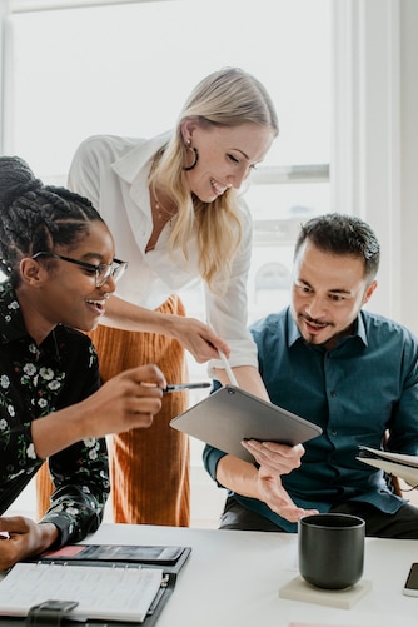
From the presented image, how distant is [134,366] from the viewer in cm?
199

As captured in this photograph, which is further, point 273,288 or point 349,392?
point 273,288

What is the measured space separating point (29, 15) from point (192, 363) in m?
1.55

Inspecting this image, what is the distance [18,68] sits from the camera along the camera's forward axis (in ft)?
10.2

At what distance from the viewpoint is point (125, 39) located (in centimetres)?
300

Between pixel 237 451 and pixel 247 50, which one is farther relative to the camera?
pixel 247 50

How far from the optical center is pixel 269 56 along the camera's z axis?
2.90 m

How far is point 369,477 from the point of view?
1753mm

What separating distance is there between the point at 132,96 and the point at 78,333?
169 centimetres

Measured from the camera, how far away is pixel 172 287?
206cm

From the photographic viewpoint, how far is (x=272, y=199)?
2924 mm

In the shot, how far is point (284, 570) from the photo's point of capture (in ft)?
3.68

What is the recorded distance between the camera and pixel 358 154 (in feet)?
8.91

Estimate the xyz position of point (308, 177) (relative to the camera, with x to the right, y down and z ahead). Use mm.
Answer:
(377, -516, 2886)

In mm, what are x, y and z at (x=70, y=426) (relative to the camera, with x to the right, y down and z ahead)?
(-206, 168, 1118)

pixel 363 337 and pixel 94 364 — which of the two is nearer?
pixel 94 364

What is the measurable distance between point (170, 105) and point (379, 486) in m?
1.80

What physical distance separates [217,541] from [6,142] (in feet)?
7.42

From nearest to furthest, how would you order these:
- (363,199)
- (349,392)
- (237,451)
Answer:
(237,451) → (349,392) → (363,199)

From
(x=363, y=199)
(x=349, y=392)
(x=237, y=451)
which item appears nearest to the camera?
(x=237, y=451)

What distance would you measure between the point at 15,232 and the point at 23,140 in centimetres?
170

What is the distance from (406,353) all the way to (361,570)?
3.01ft

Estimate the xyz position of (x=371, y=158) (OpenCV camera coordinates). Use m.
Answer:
(0.56, -0.53, 2.63)
